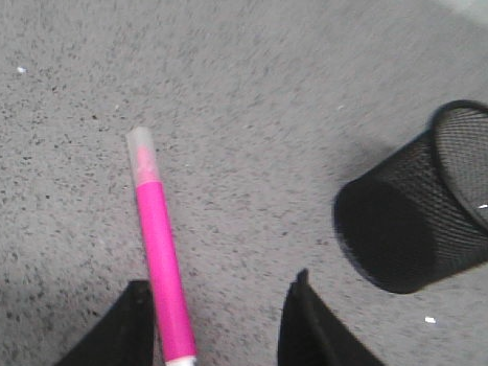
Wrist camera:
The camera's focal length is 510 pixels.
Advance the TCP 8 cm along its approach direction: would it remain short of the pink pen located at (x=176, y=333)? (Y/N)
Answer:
Y.
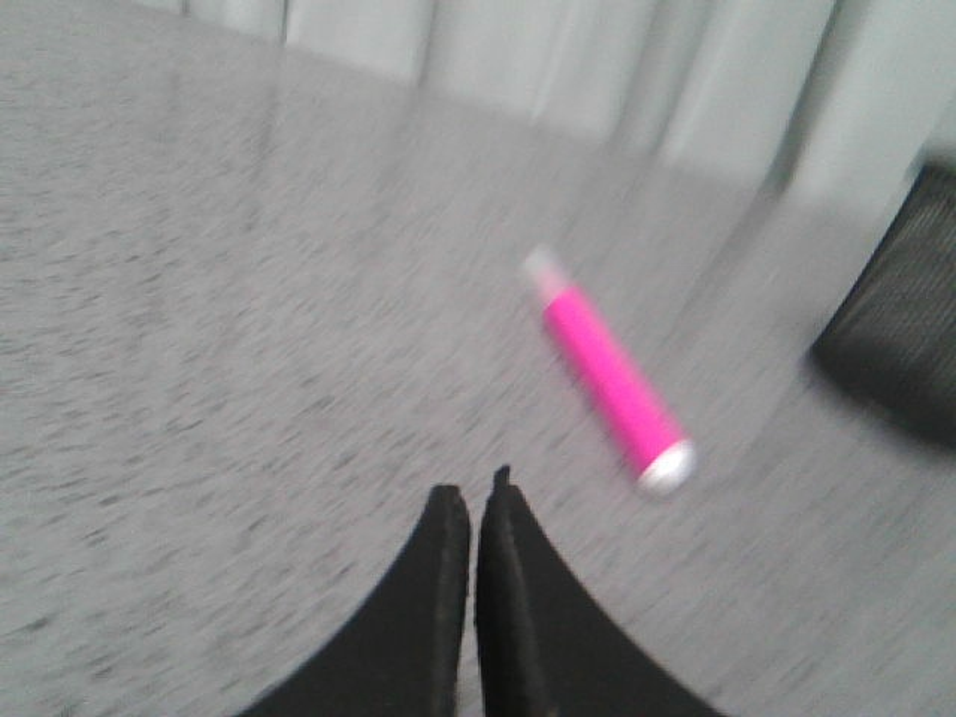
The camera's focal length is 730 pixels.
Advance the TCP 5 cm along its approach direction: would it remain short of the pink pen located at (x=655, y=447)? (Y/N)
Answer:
Y.
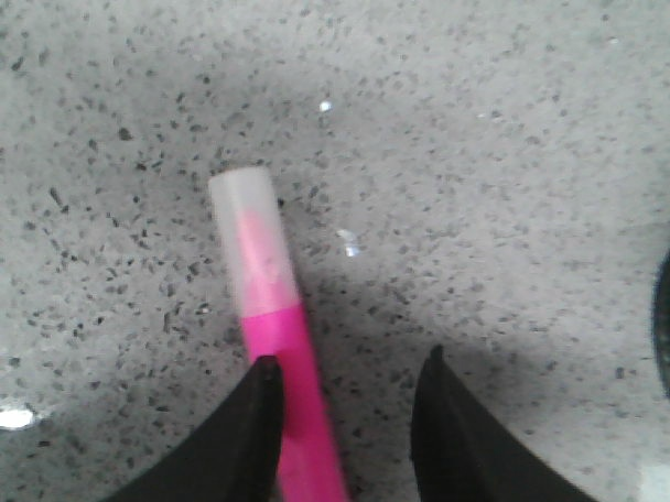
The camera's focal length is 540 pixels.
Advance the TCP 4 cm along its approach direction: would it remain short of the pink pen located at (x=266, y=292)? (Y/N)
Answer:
N.
